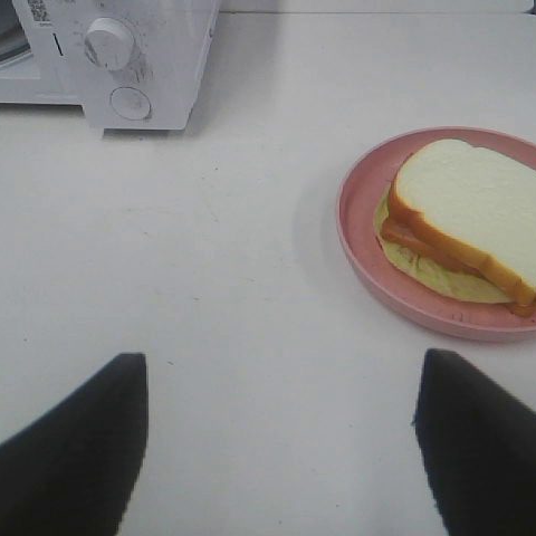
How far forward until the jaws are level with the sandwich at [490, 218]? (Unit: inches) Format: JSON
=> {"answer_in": 10.5}
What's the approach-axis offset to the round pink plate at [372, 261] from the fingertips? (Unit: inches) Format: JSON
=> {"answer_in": 11.4}
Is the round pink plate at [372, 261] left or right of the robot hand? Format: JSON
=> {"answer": "right"}
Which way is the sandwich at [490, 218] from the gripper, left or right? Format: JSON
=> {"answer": "right"}
